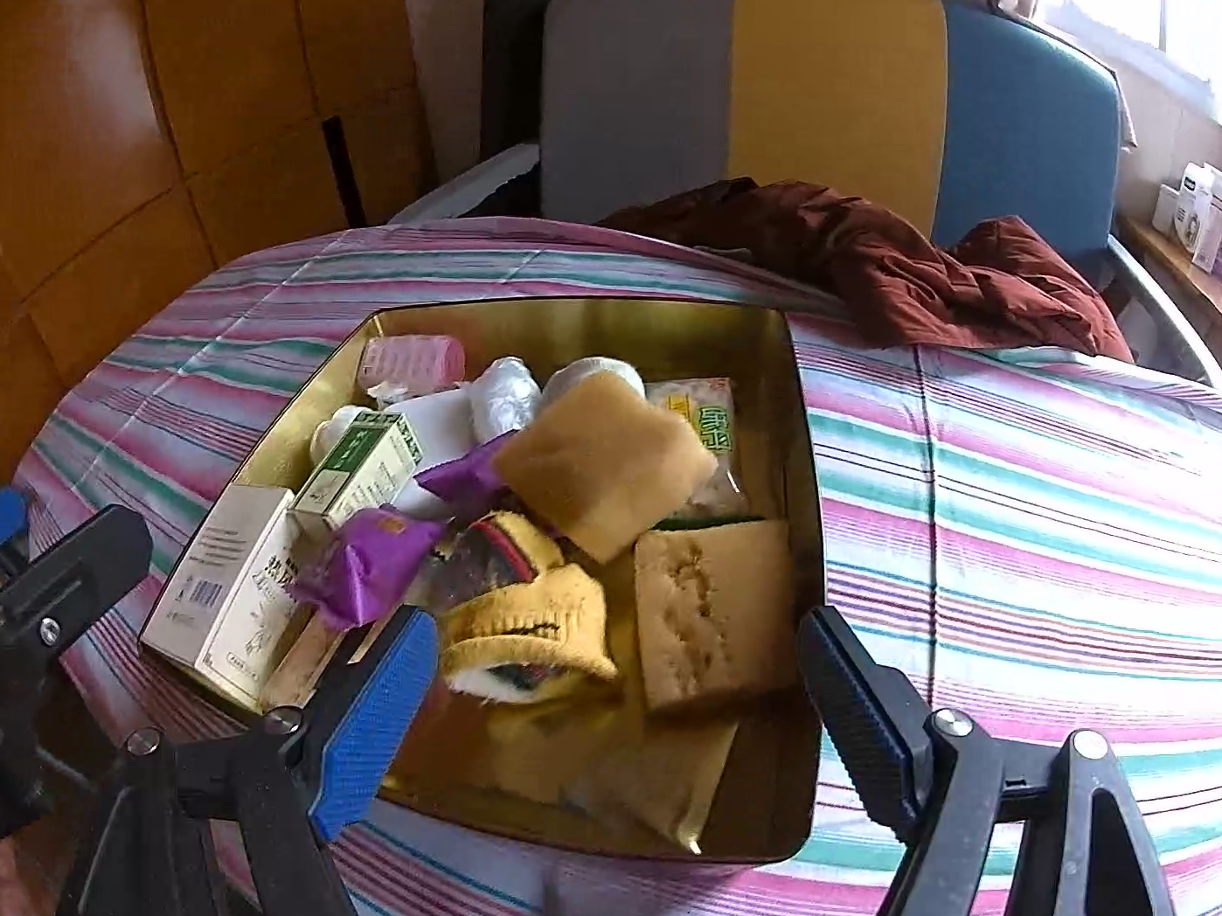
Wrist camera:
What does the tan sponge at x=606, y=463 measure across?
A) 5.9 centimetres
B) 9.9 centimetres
A
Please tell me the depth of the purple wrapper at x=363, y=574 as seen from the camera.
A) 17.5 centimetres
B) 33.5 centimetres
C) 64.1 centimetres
A
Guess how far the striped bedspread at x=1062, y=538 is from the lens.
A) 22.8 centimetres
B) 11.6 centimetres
A
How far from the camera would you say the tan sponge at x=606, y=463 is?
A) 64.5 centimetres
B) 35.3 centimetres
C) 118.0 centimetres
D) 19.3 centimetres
D
